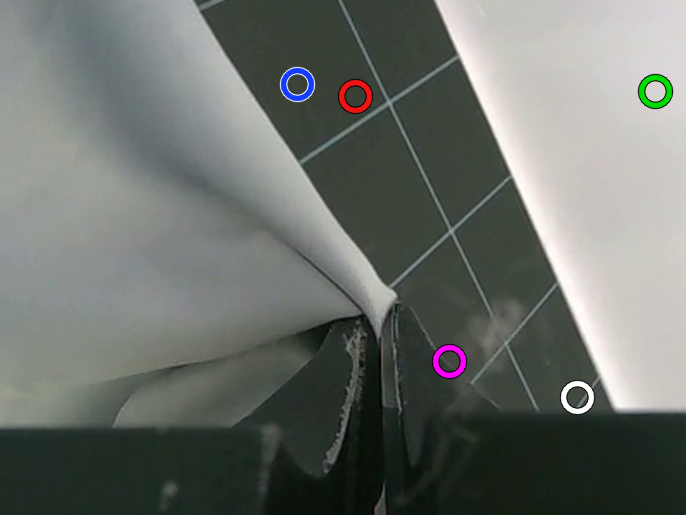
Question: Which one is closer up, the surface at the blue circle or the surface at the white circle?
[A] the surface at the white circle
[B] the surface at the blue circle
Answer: B

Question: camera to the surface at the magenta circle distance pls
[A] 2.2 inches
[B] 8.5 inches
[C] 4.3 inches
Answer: C

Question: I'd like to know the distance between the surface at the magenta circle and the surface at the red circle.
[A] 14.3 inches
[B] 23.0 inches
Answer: A

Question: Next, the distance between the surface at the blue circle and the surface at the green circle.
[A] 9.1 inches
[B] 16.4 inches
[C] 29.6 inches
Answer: A

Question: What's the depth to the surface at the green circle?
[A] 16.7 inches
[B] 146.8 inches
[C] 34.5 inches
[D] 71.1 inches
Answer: A

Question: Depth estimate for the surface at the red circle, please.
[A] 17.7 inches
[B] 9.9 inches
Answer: A

